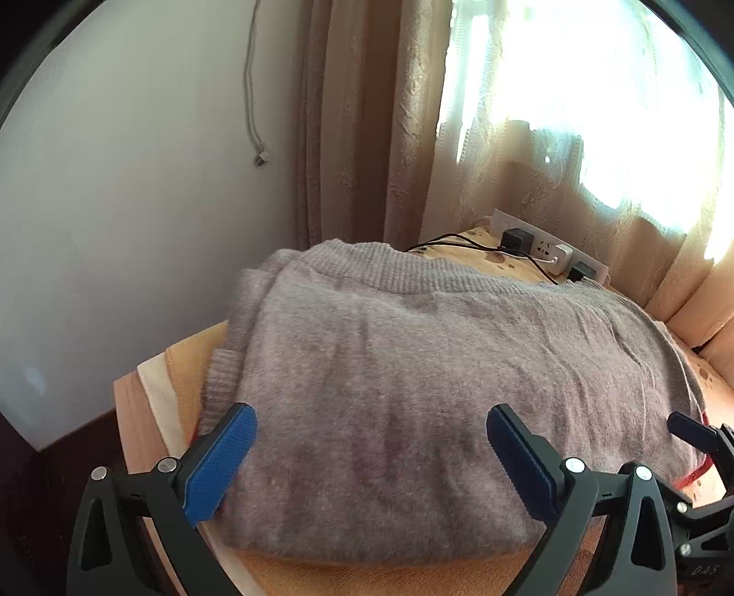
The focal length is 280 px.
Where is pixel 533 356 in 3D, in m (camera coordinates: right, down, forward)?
(0.102, 0.021, 0.154)

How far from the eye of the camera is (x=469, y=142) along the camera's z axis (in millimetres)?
427

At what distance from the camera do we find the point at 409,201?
616mm

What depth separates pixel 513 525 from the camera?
88 millimetres

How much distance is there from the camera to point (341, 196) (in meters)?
0.70

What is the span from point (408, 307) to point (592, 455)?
0.497 ft

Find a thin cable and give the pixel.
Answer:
(250, 92)

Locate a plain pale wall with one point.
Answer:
(115, 206)

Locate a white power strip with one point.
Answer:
(551, 250)

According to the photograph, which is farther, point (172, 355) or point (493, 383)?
point (172, 355)

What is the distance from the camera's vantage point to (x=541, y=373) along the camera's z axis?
0.457 ft

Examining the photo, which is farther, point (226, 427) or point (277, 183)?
point (277, 183)

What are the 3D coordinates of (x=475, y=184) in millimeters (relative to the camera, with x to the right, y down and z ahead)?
(208, -275, 484)

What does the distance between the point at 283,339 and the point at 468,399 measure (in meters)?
0.10

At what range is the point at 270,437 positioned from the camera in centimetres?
10.9

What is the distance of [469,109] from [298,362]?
0.54 meters

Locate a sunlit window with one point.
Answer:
(597,92)

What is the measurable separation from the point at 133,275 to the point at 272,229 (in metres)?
0.46

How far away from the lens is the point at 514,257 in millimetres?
411

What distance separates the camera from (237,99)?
50.6 centimetres
